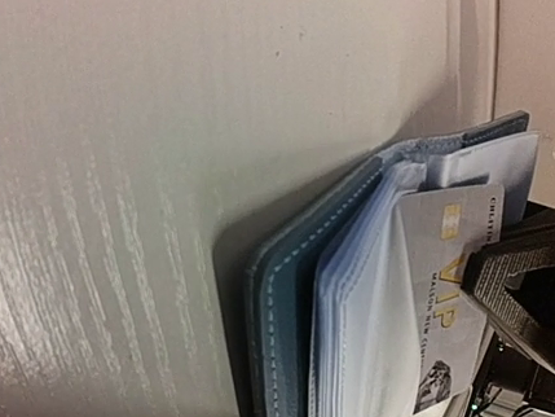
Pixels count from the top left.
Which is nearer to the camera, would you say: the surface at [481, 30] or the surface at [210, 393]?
the surface at [210, 393]
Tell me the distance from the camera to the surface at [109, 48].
about 0.047 m
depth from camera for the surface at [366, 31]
about 0.098 m
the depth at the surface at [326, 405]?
about 0.093 m
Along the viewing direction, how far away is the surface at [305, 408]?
about 0.091 m
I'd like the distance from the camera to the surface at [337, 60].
about 0.089 m
